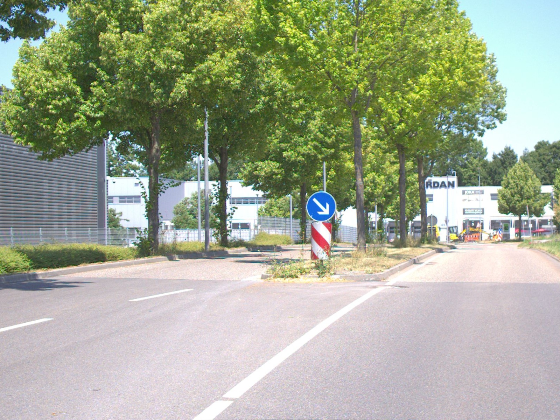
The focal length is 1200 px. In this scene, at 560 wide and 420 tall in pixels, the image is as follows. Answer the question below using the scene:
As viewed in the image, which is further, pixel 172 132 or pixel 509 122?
pixel 509 122

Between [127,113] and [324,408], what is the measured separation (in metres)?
24.4

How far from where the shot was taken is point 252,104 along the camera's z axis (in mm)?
34969

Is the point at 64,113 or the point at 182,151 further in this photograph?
the point at 182,151

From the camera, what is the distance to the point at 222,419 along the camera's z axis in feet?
26.4

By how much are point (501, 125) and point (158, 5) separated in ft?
90.9

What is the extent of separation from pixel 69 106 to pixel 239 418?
25.3 meters

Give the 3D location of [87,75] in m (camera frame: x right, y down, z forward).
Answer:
(-5.47, -3.81, 34.18)

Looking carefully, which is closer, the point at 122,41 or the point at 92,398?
the point at 92,398

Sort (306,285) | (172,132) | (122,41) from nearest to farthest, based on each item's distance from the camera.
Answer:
(306,285), (122,41), (172,132)

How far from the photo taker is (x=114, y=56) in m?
31.1

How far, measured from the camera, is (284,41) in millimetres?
30051

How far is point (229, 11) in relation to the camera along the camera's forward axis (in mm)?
34518

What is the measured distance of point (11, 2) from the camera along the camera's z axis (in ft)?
66.1

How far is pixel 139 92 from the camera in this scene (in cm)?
3146

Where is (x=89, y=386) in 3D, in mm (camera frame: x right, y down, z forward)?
(-1448, 1337, 9145)

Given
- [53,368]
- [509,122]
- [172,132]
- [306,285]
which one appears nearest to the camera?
[53,368]

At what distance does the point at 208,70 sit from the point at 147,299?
15.3m

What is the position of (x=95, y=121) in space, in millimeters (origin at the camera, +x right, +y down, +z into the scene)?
(-4995, -2376, 32544)

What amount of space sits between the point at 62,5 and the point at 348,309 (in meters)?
6.81

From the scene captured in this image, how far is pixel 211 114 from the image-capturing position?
38.3 metres

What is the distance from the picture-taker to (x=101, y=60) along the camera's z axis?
1295 inches

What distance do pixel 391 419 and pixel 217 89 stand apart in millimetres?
25311
